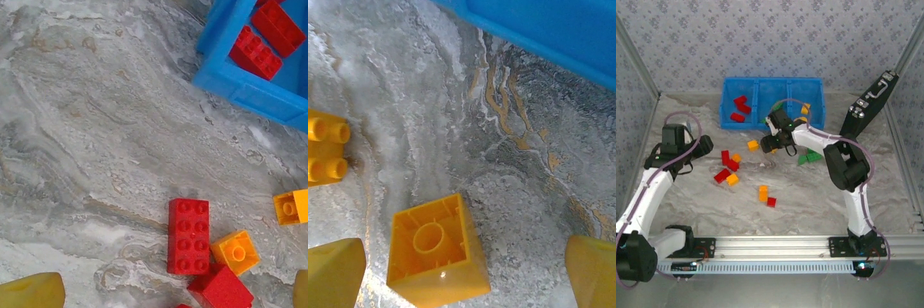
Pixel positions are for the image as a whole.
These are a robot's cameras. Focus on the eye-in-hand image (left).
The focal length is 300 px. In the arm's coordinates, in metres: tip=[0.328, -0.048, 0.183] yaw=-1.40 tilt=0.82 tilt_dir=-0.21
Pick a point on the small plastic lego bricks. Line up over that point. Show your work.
Small plastic lego bricks: at (188, 235)
Spot straight below the gripper: (101, 275)
Offset right in the picture: about 0.068 m
Offset up in the picture: about 0.033 m
Picture right, in the arm's axes = (cos(yaw), sin(yaw)) = (cos(-1.40), sin(-1.40)) = (0.170, -0.985)
Picture up, in the arm's axes = (-sin(yaw), cos(yaw)) = (0.985, 0.170)
Move = offset right * picture right + offset up * picture up = 0.068 * (0.170, -0.985) + 0.033 * (0.985, 0.170) = (0.044, -0.061) m
Goal = tip + move = (0.328, -0.048) + (0.044, -0.061) = (0.372, -0.109) m
Length of the move = sqrt(0.044^2 + (-0.061)^2) = 0.075 m
Already lined up (within 0.02 m)? 0.075 >= 0.02, so no
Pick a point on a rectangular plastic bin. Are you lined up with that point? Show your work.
Rectangular plastic bin: at (272, 98)
Spot straight below the gripper: (101, 275)
Offset right in the picture: about 0.141 m
Offset up in the picture: about 0.160 m
Picture right, in the arm's axes = (cos(yaw), sin(yaw)) = (cos(-1.40), sin(-1.40)) = (0.170, -0.985)
Picture up, in the arm's axes = (-sin(yaw), cos(yaw)) = (0.985, 0.170)
Move = offset right * picture right + offset up * picture up = 0.141 * (0.170, -0.985) + 0.160 * (0.985, 0.170) = (0.182, -0.112) m
Goal = tip + move = (0.328, -0.048) + (0.182, -0.112) = (0.510, -0.160) m
Length of the move = sqrt(0.182^2 + (-0.112)^2) = 0.214 m
Lined up (within 0.02 m)? 0.214 >= 0.02, so no
